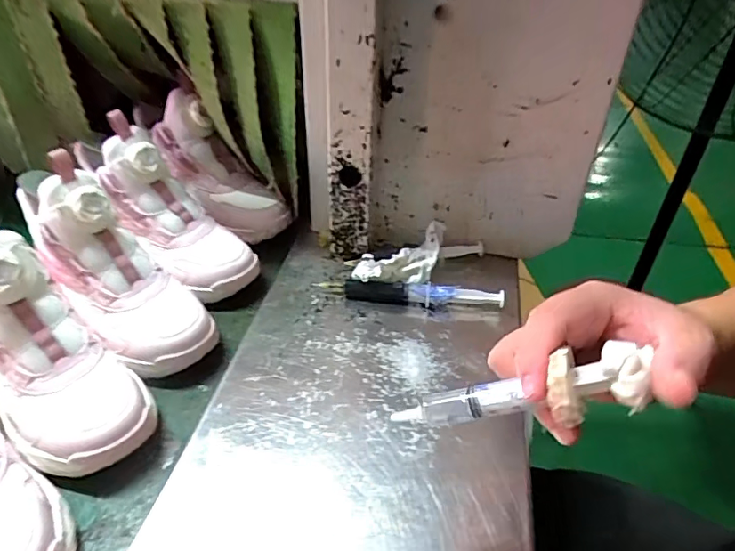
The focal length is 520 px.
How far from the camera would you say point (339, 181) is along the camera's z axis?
0.489 meters

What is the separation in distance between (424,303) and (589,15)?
259 mm

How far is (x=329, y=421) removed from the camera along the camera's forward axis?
15.01 inches

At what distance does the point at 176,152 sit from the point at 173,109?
4.9 centimetres

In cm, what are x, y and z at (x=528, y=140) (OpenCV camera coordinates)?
(14.5, -12.2, 47.0)

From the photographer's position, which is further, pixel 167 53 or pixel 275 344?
pixel 167 53

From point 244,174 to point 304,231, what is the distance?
10.8 cm

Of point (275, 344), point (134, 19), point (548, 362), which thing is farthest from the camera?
point (134, 19)

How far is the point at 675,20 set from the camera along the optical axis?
101.6 centimetres

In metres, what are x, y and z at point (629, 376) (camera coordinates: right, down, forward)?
(0.118, 0.045, 0.233)

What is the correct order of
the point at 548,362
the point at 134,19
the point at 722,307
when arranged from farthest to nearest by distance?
the point at 134,19 > the point at 722,307 > the point at 548,362

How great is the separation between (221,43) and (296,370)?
0.318 meters

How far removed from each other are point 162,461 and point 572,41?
0.433 meters

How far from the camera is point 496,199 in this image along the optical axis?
51.2 centimetres

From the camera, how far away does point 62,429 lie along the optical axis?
356mm

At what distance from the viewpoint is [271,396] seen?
400 millimetres

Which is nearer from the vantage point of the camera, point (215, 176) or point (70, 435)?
point (70, 435)

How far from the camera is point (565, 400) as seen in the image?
0.228 meters

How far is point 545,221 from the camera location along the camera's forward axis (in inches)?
20.30

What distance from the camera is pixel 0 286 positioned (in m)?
0.355

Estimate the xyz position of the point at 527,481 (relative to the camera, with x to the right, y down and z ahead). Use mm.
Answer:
(106, 137, 345)

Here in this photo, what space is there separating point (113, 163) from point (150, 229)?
70 millimetres

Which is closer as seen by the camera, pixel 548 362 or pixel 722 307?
pixel 548 362
